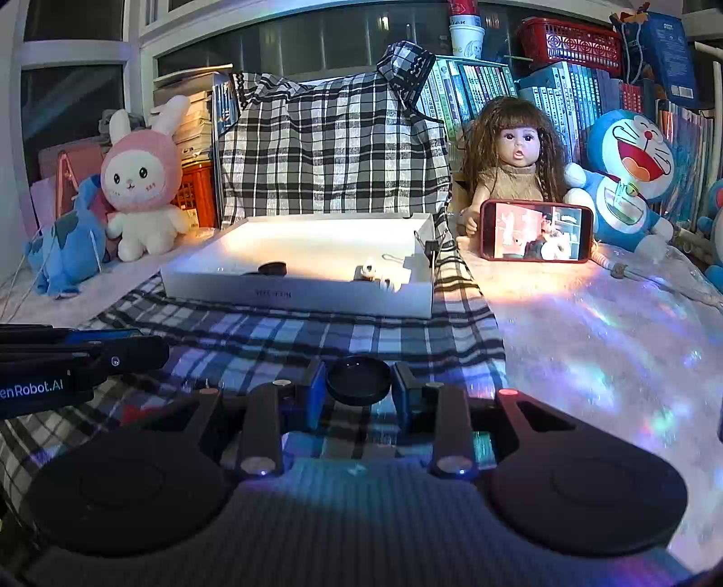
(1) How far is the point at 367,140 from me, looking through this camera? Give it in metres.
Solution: 0.498 m
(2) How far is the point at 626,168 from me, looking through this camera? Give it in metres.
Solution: 0.362 m
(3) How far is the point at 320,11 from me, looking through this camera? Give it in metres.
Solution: 0.657 m
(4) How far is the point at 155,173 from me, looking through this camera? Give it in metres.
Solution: 0.470 m
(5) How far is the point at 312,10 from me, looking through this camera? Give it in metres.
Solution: 0.628 m
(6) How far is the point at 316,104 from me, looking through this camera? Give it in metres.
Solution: 0.508 m
